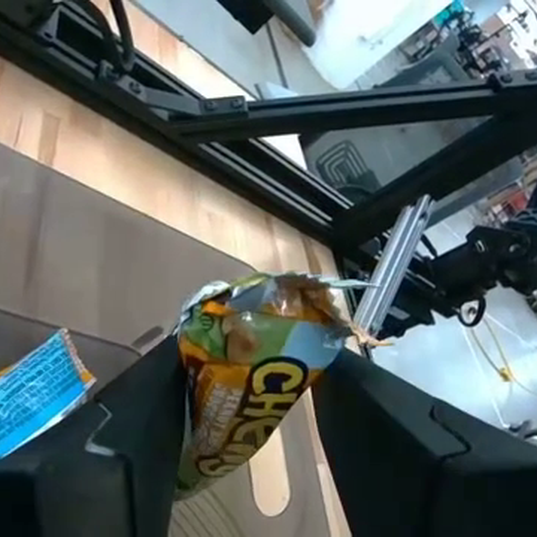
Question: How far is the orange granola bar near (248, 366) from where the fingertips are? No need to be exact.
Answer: The gap between the jaw tips and the orange granola bar near (248, 366) is about 3 centimeters.

